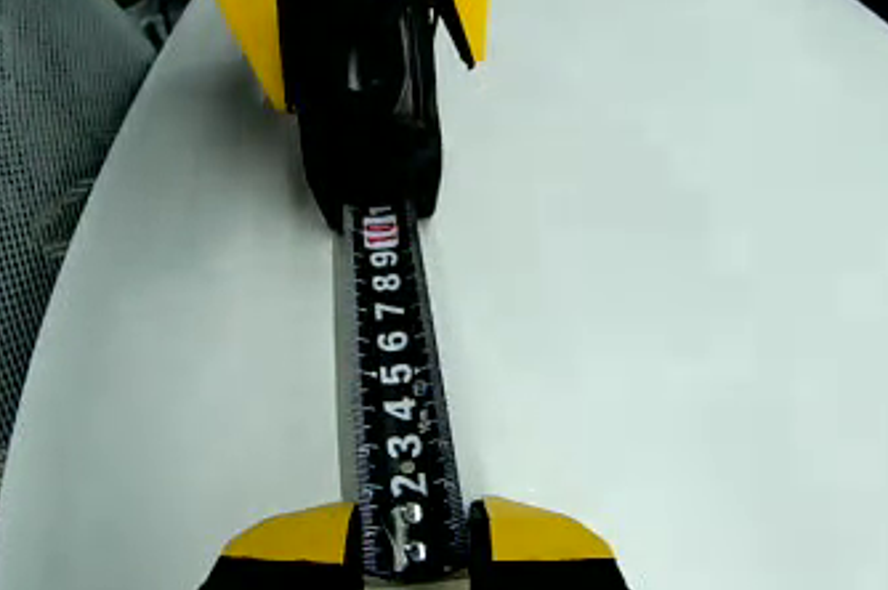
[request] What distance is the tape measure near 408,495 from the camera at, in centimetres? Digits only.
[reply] 11.4
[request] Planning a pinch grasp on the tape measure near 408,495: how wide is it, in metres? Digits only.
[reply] 0.024
